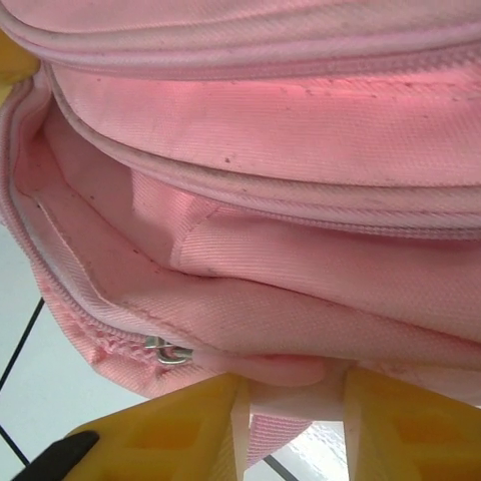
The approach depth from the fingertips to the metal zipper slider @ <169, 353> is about 0.7 cm.
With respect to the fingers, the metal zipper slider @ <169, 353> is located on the left.
